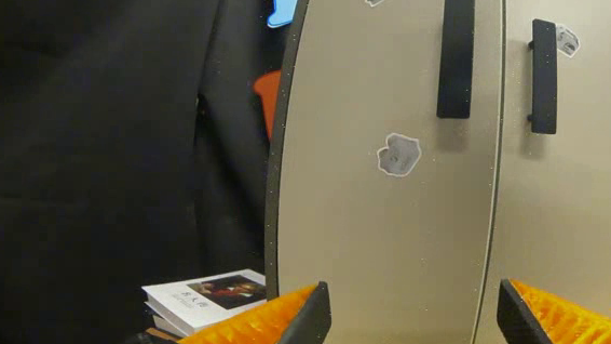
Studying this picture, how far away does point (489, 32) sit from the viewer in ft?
0.858

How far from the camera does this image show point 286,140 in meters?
0.396

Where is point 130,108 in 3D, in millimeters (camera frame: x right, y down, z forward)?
(-449, -154, 769)

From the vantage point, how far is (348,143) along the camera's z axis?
1.149 ft

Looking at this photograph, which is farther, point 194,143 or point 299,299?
point 194,143

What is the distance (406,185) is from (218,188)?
803mm

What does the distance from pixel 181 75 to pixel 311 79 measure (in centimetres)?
65.2

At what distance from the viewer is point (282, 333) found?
11.6cm

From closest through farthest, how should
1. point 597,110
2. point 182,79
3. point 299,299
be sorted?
1. point 299,299
2. point 597,110
3. point 182,79

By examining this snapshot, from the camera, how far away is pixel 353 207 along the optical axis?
1.137 feet

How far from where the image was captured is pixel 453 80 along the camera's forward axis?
282mm

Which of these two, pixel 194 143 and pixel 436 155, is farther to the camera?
pixel 194 143

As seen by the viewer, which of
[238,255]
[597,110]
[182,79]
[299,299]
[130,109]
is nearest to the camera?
[299,299]

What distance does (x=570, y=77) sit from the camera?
25.9 cm

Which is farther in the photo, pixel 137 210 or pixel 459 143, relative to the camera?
pixel 137 210

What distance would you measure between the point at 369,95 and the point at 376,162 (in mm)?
78

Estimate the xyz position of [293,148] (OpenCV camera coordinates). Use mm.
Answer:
(-14, -29, 391)

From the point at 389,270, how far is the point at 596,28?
385 mm

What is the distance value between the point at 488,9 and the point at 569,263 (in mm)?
314

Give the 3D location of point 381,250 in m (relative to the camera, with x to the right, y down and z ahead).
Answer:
(0.071, 0.089, 0.329)

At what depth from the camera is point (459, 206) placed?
285 millimetres

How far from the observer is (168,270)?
2.907ft

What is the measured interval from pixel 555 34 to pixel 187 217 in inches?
38.09
